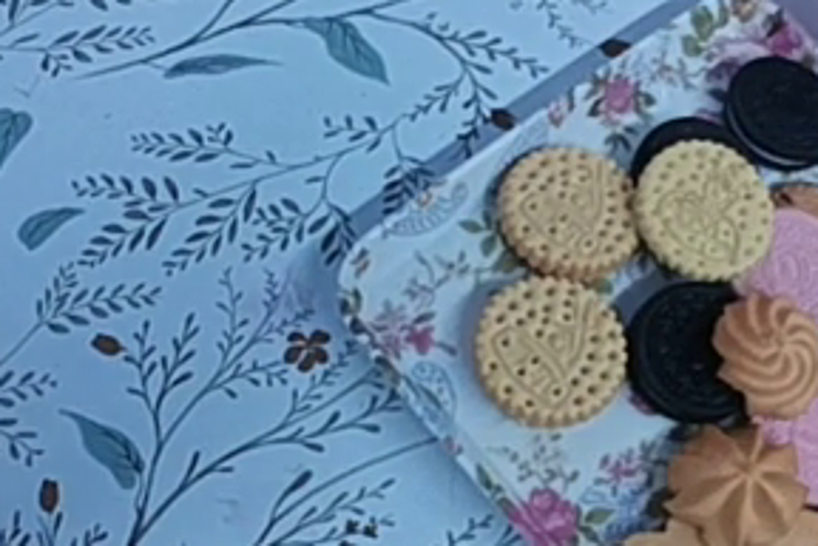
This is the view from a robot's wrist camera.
Please state how far the floral tray @ x=572, y=490 has to travel left/right, up/down and forward/back, in directions relative to the camera, to get to the tan cookie @ x=546, y=336. Roughly is fine.

Left by 1 centimetre, up by 5 centimetres and forward by 0 centimetres

Is a gripper opening of 2 centimetres too small to fit around the tan cookie?

Yes

